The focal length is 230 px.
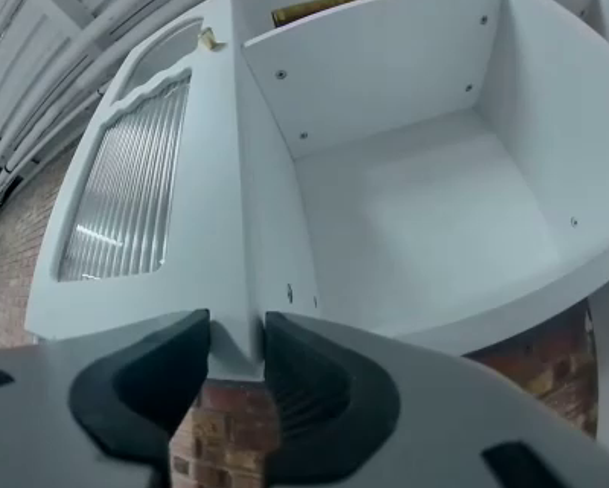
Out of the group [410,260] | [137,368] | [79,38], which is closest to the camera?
[137,368]

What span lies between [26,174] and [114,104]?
2.857m

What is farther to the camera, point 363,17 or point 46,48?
point 46,48

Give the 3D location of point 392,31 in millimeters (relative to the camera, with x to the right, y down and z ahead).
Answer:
(131, -256, 222)

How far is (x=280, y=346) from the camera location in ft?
0.325

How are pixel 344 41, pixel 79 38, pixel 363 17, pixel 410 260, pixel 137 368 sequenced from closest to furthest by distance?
pixel 137 368
pixel 363 17
pixel 344 41
pixel 410 260
pixel 79 38

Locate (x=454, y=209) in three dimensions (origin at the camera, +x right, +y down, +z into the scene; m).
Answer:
(0.238, -0.045, 0.349)

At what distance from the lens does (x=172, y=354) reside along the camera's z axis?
76 mm

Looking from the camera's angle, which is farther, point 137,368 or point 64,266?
point 64,266

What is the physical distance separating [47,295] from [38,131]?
1864mm

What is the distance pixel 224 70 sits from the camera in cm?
16.9

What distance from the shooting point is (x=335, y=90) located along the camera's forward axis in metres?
0.297

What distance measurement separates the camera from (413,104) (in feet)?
1.147

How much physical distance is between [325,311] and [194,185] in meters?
0.284

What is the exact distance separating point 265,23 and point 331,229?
0.480 m

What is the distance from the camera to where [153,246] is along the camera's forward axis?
0.473 feet

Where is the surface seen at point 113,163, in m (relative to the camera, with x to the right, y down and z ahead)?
(-0.220, -0.089, 0.197)

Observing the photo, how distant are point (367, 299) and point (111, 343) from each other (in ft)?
1.092

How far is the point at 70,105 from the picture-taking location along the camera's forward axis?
0.780 m

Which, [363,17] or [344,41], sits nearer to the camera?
[363,17]

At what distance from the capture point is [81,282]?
134 millimetres

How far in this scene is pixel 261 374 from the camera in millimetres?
111

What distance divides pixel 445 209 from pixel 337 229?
6.86 inches
